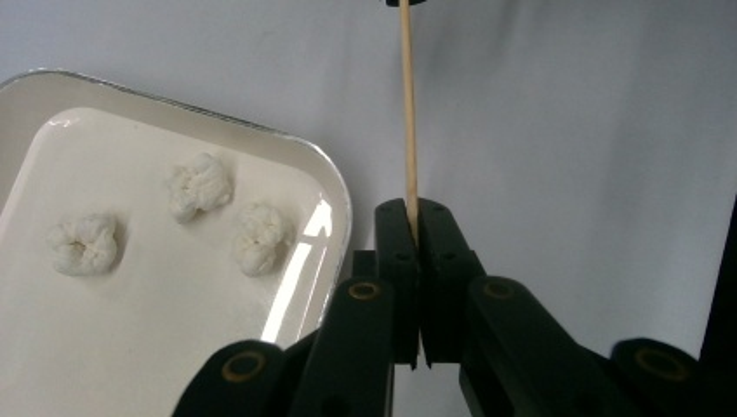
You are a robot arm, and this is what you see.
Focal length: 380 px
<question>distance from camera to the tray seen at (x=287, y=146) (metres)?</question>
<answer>The depth is 0.137 metres.</answer>
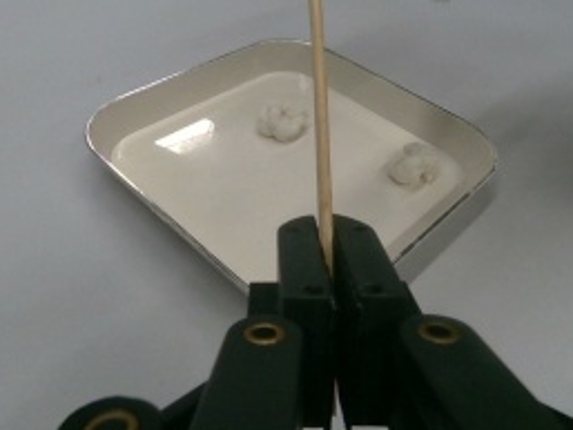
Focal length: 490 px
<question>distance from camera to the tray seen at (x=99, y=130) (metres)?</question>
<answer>The depth is 0.220 metres.</answer>
